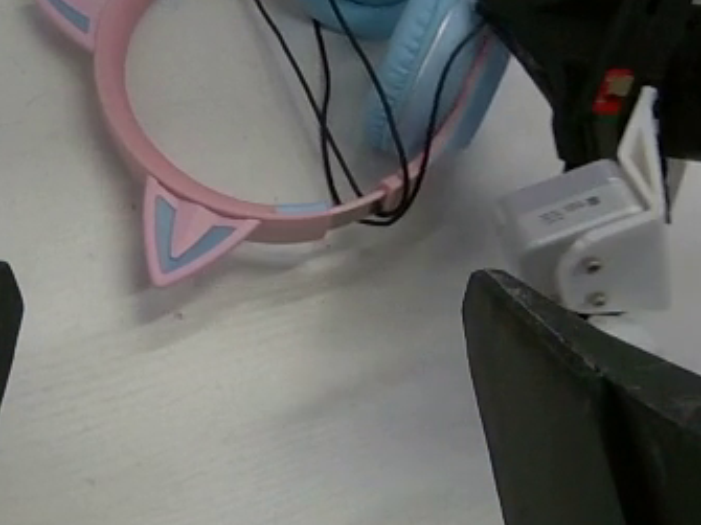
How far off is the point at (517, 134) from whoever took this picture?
approx. 46.3 cm
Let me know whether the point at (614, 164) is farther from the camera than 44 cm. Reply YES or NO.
NO
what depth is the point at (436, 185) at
approx. 43.4 cm
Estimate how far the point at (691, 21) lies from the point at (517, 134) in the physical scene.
approx. 17.5 cm
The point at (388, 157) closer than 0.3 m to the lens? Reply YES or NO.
NO
